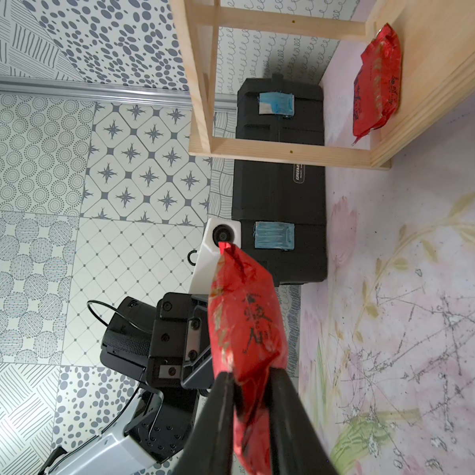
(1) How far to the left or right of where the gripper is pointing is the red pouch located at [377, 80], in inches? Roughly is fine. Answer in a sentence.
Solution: The sideways correction needed to align the end effector with the red pouch located at [377, 80] is 5in to the right.
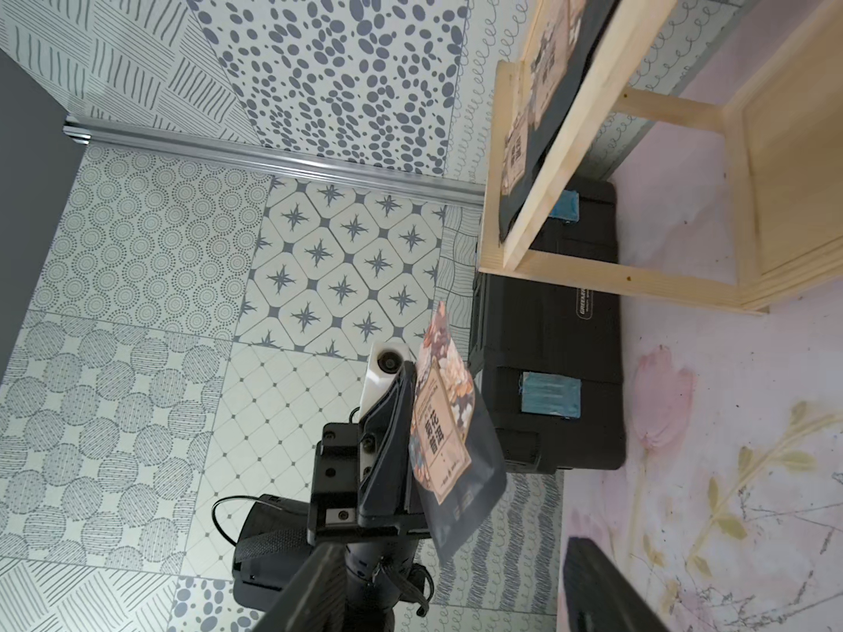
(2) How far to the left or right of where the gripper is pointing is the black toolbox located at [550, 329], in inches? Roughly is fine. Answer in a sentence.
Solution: The sideways correction needed to align the end effector with the black toolbox located at [550, 329] is 5in to the right.
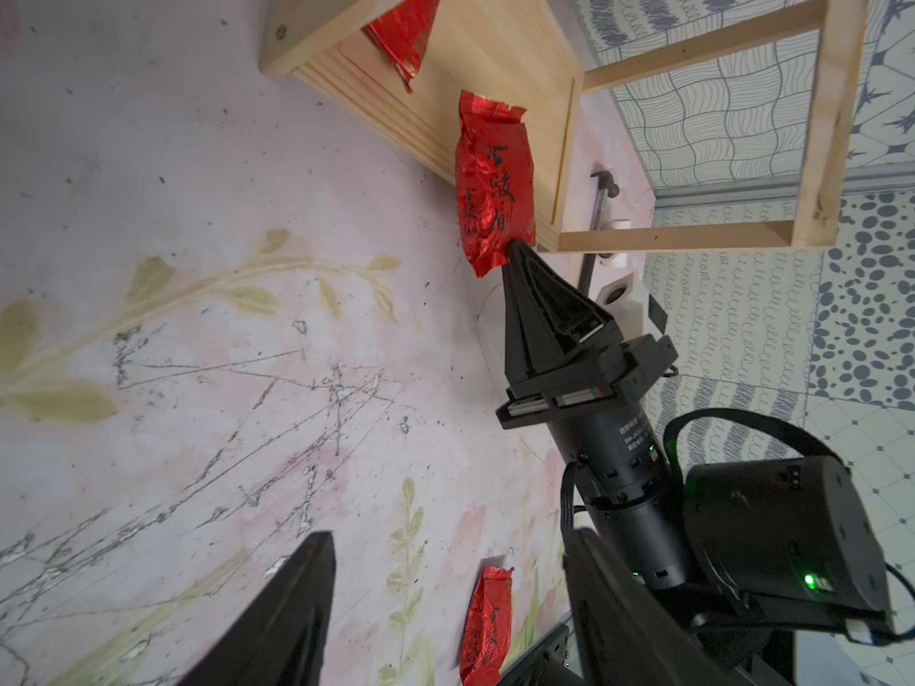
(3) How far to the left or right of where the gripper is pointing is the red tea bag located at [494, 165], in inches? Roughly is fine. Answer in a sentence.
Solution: The sideways correction needed to align the end effector with the red tea bag located at [494, 165] is 1in to the right.
